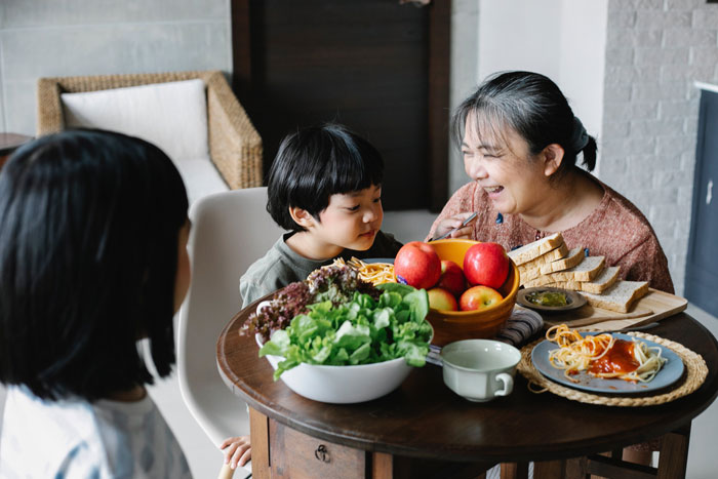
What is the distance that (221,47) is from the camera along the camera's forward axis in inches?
160

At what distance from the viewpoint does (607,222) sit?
1.79 metres

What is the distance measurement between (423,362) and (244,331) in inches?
11.8

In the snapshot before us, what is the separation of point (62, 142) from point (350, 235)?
891 millimetres

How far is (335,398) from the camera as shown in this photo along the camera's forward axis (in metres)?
1.12

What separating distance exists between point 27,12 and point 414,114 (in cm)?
205

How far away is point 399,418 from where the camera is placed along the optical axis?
43.5 inches

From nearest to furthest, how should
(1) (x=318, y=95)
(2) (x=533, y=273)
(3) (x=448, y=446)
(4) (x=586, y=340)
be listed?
(3) (x=448, y=446)
(4) (x=586, y=340)
(2) (x=533, y=273)
(1) (x=318, y=95)

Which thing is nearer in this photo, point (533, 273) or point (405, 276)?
point (405, 276)

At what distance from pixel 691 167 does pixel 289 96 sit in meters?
2.02

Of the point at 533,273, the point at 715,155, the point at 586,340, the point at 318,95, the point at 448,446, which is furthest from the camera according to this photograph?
the point at 318,95

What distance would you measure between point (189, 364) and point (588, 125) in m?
2.41

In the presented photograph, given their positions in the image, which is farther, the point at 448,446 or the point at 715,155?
the point at 715,155

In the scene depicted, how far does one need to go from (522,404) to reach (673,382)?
226 millimetres

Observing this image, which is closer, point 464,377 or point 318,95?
point 464,377

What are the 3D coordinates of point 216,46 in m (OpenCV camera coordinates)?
(-0.72, -0.98, 4.06)

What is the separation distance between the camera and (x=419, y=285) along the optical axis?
1286mm

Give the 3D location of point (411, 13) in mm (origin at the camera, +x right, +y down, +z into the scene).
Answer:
(284, -1214, 4301)

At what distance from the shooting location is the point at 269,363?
4.22 feet

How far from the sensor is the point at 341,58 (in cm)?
427

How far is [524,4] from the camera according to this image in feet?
13.6

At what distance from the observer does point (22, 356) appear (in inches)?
33.1

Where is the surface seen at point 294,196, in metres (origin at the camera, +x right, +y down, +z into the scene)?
(-0.13, -0.09, 1.67)
